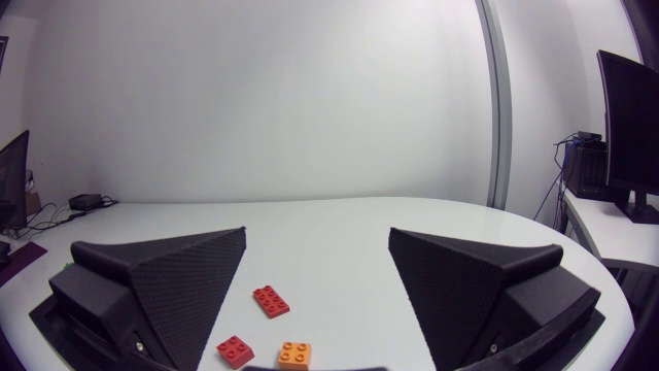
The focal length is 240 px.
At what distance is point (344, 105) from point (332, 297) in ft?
1.966

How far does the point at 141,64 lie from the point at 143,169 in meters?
0.452

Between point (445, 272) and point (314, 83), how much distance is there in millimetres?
745

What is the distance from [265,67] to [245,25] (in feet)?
0.616

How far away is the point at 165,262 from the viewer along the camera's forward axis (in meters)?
0.055

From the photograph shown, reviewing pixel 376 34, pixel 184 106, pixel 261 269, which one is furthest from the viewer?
pixel 184 106

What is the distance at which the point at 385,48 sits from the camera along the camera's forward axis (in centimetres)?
70.6

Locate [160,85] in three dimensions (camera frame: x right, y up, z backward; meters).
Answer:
(-0.630, 0.348, -0.716)

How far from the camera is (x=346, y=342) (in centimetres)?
22.9

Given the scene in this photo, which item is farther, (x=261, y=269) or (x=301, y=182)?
(x=301, y=182)

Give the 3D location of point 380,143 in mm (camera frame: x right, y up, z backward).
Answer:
(204, 102, -781)

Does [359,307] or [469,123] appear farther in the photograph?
[469,123]

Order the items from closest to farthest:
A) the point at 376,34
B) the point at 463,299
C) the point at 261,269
the point at 463,299 → the point at 261,269 → the point at 376,34

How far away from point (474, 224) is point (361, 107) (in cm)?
50.1

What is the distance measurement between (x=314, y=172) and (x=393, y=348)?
63.7 centimetres

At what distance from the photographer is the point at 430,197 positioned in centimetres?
82.4

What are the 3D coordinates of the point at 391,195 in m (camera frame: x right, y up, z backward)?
(0.257, -0.078, -0.822)

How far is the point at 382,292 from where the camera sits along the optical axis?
31.9cm

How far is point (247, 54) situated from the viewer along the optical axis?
2.313 ft

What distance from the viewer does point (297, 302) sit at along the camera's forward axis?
1.017 ft

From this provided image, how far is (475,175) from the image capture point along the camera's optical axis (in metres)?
0.806

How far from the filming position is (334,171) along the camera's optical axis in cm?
80.1

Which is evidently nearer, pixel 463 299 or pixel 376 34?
pixel 463 299
